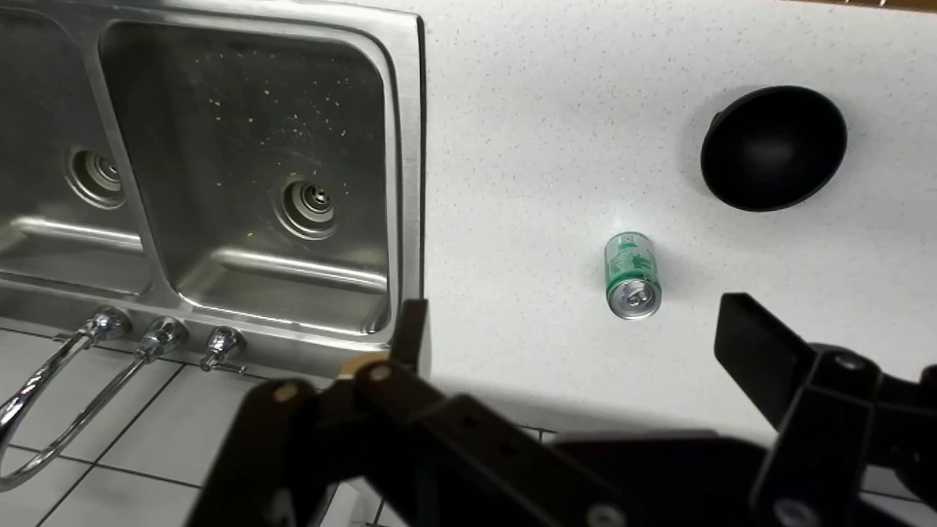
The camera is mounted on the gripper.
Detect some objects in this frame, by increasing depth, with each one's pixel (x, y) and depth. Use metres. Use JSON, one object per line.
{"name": "black bowl", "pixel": [772, 148], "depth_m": 0.542}
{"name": "green soda can", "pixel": [634, 291], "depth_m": 0.559}
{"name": "stainless steel sink", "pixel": [254, 167], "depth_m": 0.836}
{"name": "chrome faucet", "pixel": [223, 342], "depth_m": 0.845}
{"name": "chrome faucet", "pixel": [165, 333], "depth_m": 0.865}

